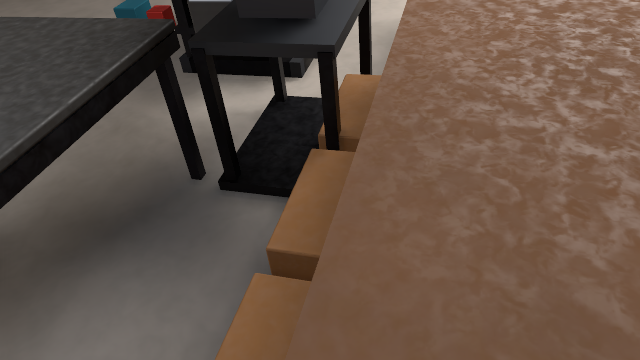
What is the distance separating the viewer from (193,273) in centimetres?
206.3

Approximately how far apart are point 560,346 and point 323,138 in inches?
63.62

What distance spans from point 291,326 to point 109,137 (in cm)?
216.5

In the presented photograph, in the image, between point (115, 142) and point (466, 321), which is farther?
point (115, 142)

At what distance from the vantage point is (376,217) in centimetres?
81.1

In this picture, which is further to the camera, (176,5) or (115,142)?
(176,5)

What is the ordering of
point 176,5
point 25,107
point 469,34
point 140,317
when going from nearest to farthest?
point 469,34
point 25,107
point 140,317
point 176,5

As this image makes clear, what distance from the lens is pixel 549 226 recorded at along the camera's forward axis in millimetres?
761

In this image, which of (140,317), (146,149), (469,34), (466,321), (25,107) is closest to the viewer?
(466,321)

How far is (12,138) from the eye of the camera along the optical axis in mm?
1418

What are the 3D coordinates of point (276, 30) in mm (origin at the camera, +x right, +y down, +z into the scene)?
(-184, -634, 2002)

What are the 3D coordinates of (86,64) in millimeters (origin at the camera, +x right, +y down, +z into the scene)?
(-889, -440, 1798)

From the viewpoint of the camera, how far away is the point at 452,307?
0.660 metres

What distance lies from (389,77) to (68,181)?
2.191 metres

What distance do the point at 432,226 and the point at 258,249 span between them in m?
1.454

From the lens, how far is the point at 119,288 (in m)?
2.033

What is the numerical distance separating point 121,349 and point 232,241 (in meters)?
0.638

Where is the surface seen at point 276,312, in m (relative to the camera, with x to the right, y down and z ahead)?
(-0.131, 0.398, 1.417)

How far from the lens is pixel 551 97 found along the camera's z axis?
105.7 centimetres

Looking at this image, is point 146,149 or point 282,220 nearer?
point 282,220

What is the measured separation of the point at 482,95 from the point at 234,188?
161.4 centimetres

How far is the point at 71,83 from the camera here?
5.509 feet

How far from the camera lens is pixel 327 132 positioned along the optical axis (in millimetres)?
2100
